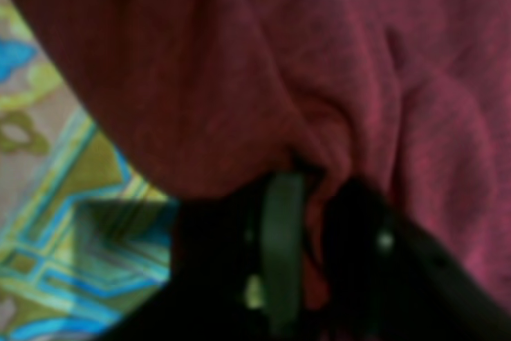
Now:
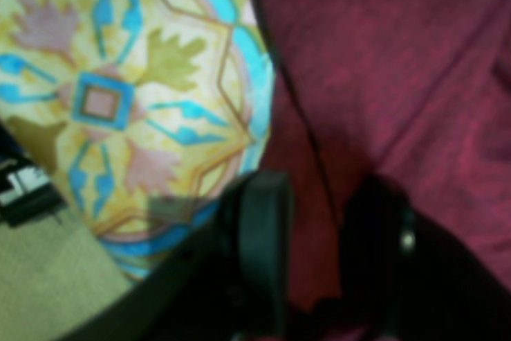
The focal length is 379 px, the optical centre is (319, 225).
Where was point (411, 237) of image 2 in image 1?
on the gripper
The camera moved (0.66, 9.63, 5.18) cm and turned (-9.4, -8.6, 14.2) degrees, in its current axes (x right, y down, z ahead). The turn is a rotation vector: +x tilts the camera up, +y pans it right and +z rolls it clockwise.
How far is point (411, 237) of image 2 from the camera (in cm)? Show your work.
Match in image 1: it moves with the camera, so can't triangulate
Depth by eye ≈ 8.6 cm
